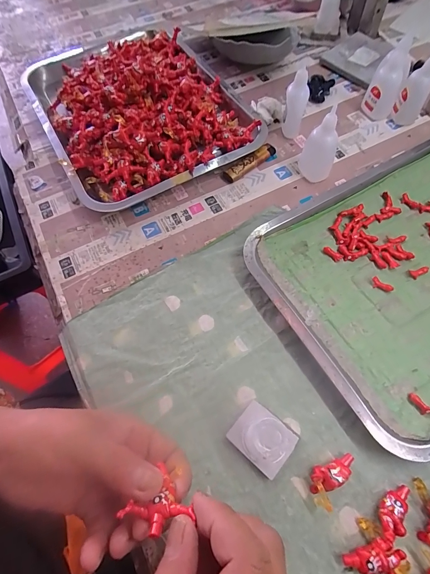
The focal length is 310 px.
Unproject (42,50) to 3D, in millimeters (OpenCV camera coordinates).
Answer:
(-321, -438, 580)

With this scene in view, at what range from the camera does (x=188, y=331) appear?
1.057 feet

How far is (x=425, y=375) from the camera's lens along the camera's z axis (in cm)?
29.4

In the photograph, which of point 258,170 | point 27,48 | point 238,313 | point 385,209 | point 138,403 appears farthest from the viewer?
point 27,48

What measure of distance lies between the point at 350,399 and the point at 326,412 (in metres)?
0.028

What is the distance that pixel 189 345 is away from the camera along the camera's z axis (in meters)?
0.315

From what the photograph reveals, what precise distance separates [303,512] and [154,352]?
186 millimetres

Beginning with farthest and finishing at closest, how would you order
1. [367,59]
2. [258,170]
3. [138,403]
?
[367,59], [258,170], [138,403]

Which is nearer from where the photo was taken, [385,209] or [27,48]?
[385,209]

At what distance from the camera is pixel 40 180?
16.50 inches

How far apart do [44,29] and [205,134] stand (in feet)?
1.583

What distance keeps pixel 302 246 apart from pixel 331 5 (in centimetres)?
41.9

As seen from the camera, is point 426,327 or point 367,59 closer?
point 426,327

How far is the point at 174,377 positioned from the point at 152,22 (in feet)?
2.222

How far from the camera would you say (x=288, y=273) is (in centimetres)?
34.5

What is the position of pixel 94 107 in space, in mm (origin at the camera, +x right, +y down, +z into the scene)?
(-155, -232, 404)

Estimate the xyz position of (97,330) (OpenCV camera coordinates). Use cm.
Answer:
(-12.2, 4.5, 32.5)

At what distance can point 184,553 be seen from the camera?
0.553ft

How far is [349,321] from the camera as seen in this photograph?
12.57 inches

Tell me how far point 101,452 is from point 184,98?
430mm

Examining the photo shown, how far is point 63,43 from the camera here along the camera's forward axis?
1.950 ft

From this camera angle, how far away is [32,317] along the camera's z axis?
1160 mm

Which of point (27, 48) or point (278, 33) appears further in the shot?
point (27, 48)
